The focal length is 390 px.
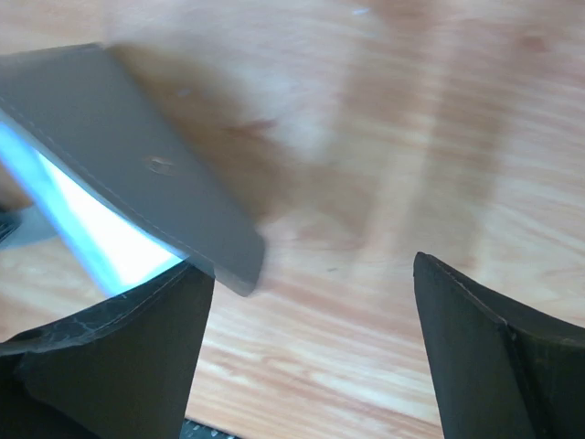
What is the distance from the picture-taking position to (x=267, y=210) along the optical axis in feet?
0.613

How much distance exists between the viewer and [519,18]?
130 millimetres

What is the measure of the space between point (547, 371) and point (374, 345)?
0.147 metres

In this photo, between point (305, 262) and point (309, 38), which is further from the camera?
point (305, 262)

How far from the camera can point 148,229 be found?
0.437ft

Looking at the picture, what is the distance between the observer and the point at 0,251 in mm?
248

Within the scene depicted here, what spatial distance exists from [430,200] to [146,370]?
0.125m

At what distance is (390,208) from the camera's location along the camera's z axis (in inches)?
6.69

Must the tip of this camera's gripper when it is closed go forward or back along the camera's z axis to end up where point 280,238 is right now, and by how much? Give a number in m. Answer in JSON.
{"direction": "forward", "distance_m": 0.041}

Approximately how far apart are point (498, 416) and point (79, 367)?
8.0cm

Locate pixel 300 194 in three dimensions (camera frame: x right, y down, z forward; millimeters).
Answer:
(4, -11, 179)

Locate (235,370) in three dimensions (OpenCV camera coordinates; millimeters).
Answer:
(-34, 90, 236)

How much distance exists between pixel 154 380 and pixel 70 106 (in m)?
0.098

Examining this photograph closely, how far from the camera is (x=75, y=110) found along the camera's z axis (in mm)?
138

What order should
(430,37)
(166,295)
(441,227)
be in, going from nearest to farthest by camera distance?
(166,295)
(430,37)
(441,227)

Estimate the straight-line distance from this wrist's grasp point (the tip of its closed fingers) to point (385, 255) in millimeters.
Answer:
51

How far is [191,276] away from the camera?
0.123 m

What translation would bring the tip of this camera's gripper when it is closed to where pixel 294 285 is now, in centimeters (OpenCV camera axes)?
(-0.1, 1.6, 5.0)

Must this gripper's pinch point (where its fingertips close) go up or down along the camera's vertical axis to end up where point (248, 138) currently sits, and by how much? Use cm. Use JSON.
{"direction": "up", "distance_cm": 5.3}

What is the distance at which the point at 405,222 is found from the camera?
170 millimetres

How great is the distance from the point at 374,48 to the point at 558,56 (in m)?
0.065

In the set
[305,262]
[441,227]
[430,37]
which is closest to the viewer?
[430,37]

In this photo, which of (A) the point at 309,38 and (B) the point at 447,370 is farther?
(A) the point at 309,38

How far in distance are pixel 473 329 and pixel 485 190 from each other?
8.4 cm

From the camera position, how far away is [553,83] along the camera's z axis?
5.30 inches

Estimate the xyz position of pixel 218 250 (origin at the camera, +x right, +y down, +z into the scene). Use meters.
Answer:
(-0.029, 0.012, 0.157)

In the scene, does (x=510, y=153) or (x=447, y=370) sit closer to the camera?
(x=447, y=370)
